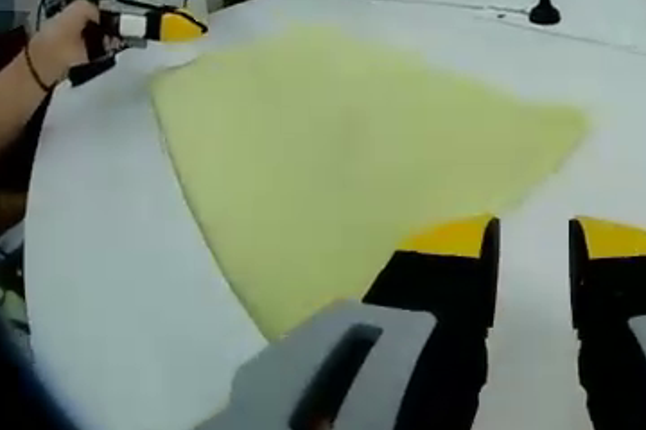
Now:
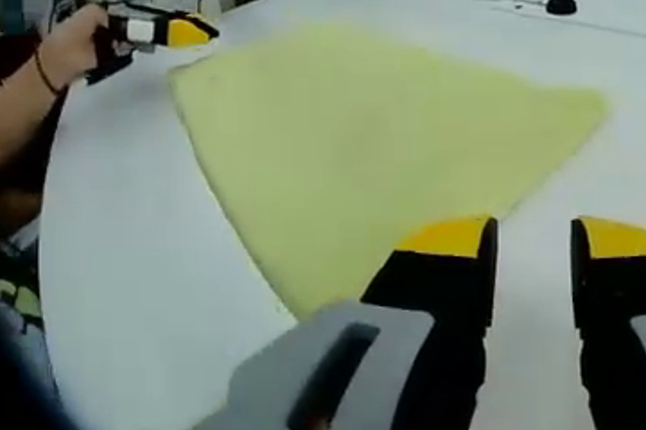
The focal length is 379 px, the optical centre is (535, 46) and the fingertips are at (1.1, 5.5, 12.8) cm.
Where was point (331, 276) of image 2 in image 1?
[306, 293]
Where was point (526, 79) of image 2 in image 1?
[507, 93]
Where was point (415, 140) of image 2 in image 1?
[394, 153]
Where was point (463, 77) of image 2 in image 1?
[443, 90]
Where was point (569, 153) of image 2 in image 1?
[551, 169]
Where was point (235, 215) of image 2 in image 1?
[209, 227]
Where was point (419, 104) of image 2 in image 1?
[398, 117]
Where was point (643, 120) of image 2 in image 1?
[626, 137]
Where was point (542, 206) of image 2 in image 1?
[526, 220]
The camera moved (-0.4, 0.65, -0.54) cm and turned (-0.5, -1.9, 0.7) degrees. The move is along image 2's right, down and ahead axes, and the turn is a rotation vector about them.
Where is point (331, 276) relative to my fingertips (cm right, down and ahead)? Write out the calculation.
Match in image 1: (306, 293)
Lens distortion: too large to triangulate
Depth by eye ≈ 12.2 cm
Right of the camera ≈ -8.7 cm
Down from the camera ≈ 9.8 cm
From the fingertips = (right, down, depth) - fingertips = (-8.7, 9.8, 12.2) - (1.1, 5.5, 12.8) = (-9.8, 4.3, -0.6) cm
Would the fingertips close on that exact spot? no
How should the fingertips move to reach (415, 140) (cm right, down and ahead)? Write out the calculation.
Match in image 1: (394, 153)
Lens distortion: too large to triangulate
Depth by eye ≈ 22.0 cm
Right of the camera ≈ -7.4 cm
Down from the camera ≈ 5.8 cm
From the fingertips = (right, down, depth) - fingertips = (-7.4, 5.8, 22.0) - (1.1, 5.5, 12.8) = (-8.5, 0.3, 9.2) cm
Would the fingertips close on that exact spot? no
